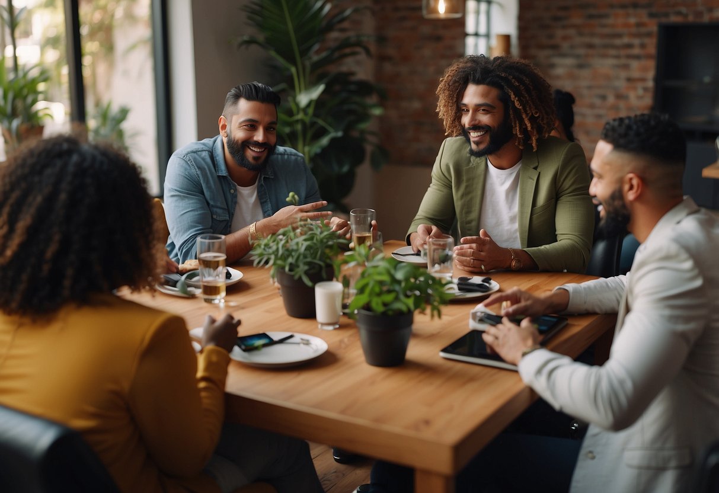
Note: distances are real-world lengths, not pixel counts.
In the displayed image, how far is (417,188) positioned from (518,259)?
3403 millimetres

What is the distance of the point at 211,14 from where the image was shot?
13.9ft

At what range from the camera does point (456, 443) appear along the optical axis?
1127mm

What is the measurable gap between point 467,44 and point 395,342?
5758 mm

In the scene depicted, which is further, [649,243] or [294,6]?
[294,6]

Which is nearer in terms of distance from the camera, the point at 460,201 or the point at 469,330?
the point at 469,330

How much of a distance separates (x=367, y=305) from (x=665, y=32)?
6.04 meters

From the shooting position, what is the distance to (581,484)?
1.40 meters

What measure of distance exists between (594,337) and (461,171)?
1036mm

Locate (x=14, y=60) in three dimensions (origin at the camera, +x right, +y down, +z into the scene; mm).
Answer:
(-1682, -909, 3619)

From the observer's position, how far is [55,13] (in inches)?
148

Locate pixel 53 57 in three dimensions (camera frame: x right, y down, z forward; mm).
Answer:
(-1565, -964, 3791)

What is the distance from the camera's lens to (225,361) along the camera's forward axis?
1.34 m

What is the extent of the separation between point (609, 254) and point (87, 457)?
2.03 m

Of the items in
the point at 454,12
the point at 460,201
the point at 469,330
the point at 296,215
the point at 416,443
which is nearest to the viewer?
the point at 416,443

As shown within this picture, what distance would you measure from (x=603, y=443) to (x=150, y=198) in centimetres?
94

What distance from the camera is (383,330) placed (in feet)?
4.61

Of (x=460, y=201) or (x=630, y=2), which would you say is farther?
(x=630, y=2)

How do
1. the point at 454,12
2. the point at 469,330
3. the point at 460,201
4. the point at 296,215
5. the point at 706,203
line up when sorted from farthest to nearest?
the point at 706,203
the point at 454,12
the point at 460,201
the point at 296,215
the point at 469,330

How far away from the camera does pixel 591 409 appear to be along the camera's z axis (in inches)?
47.6

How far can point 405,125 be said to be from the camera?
19.0ft

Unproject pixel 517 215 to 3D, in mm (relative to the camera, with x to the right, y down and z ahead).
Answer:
(549, -106, 2586)

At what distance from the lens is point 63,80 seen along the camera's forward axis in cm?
384
